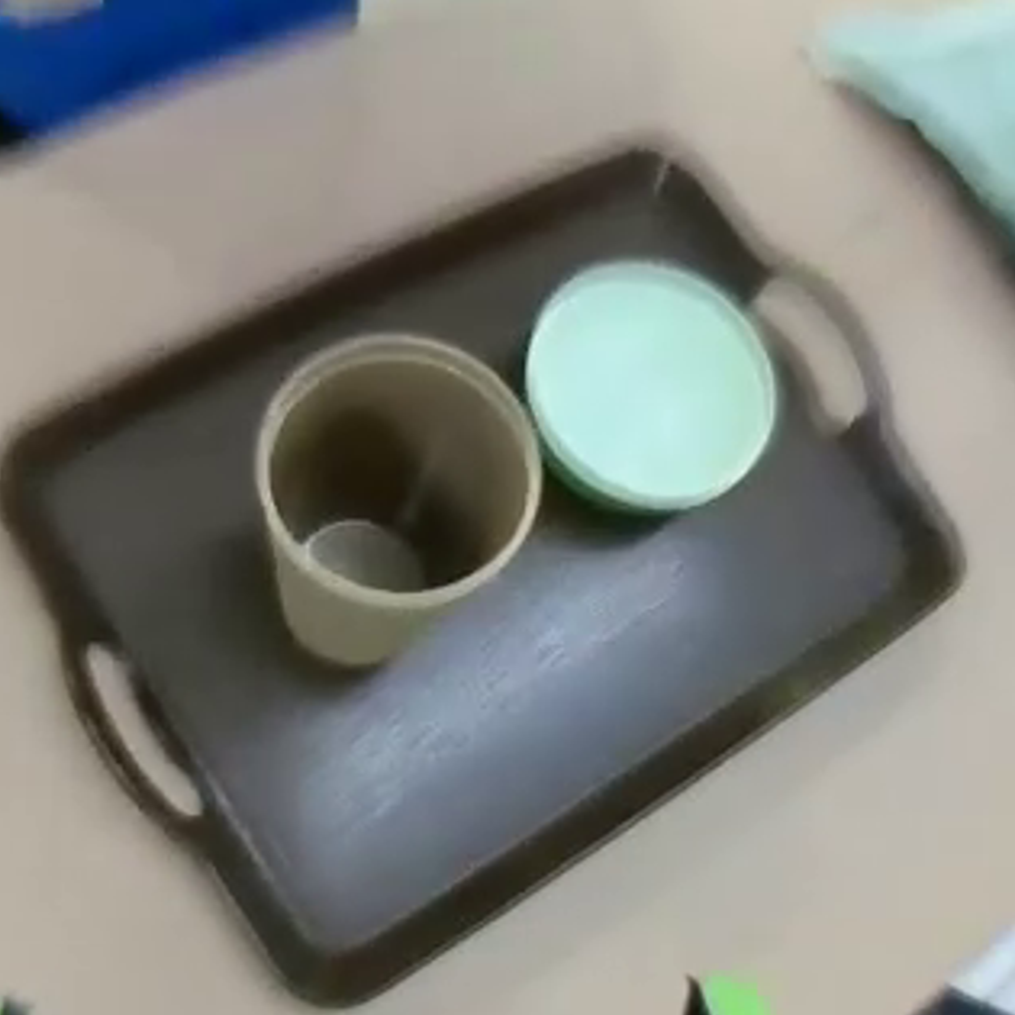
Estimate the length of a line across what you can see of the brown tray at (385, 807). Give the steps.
Real size: about 28.2 cm
Opposite edges: (320, 282), (648, 807)
Apparent size = sqrt((648 - 320)^2 + (807 - 282)^2) = 619 px
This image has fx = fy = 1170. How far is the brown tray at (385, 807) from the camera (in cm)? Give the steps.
Depth = focal length * real size / apparent size = 1170 * 28.2 / 619 = 53.3 cm
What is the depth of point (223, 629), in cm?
49.9
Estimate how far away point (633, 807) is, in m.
0.49
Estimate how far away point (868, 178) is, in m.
0.62
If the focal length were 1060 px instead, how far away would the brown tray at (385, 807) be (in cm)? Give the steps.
Depth = focal length * real size / apparent size = 1060 * 28.2 / 619 = 48.3 cm
